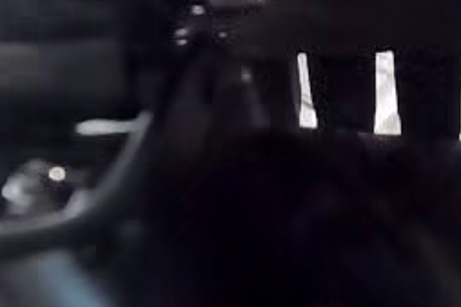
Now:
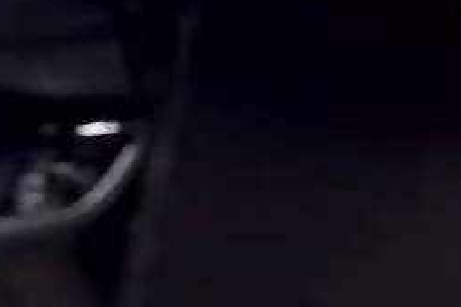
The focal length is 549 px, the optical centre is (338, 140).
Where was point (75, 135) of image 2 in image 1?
on the gripper
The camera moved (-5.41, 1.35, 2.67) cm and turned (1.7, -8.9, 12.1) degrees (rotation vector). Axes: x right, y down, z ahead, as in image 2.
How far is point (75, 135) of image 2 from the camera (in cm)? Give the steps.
Match in image 1: it moves with the camera, so can't triangulate
Depth by eye ≈ 6.2 cm
